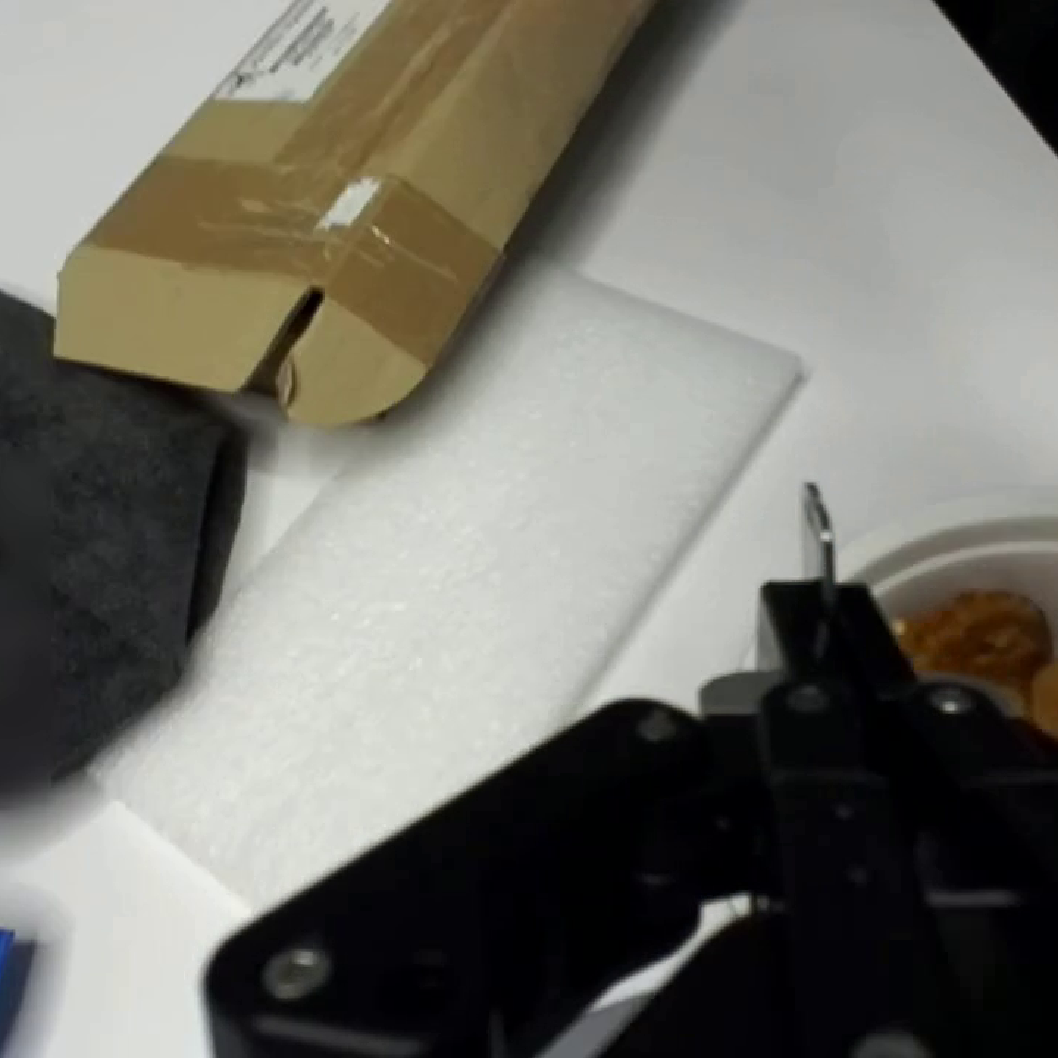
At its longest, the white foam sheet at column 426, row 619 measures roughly 231 millimetres.
